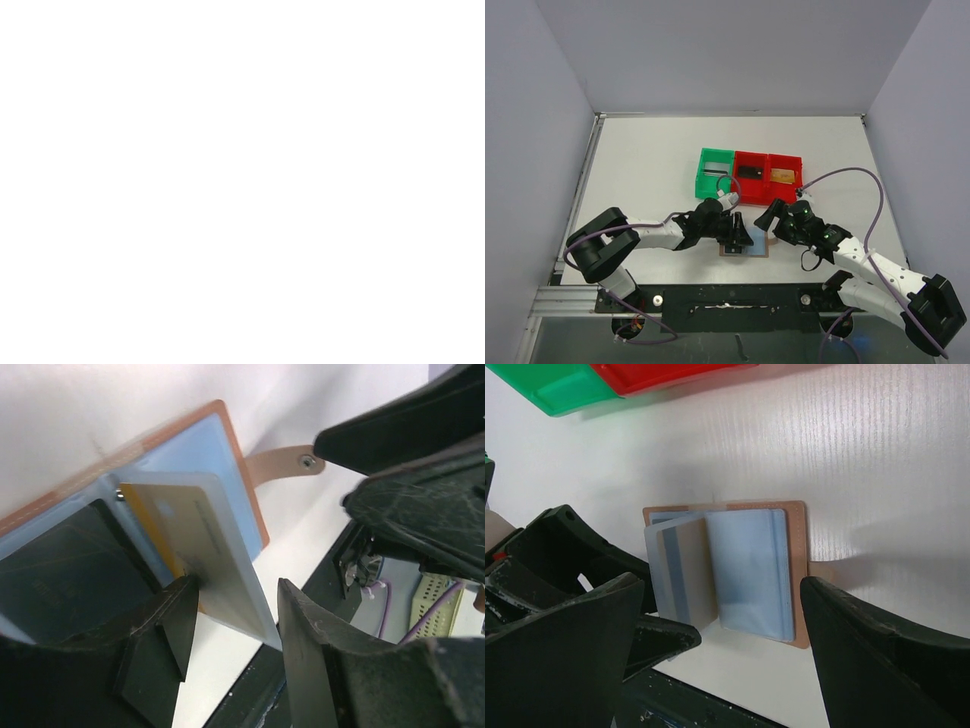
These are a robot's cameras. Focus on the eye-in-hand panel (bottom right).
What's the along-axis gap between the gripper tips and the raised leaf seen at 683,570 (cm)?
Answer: Approx. 4.0 cm.
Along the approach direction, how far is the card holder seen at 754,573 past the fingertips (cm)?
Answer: I'd say 4.0 cm.
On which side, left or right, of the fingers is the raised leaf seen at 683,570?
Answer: I'd say left.
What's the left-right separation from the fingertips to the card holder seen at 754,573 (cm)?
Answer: Roughly 2.3 cm to the right for the card holder seen at 754,573.
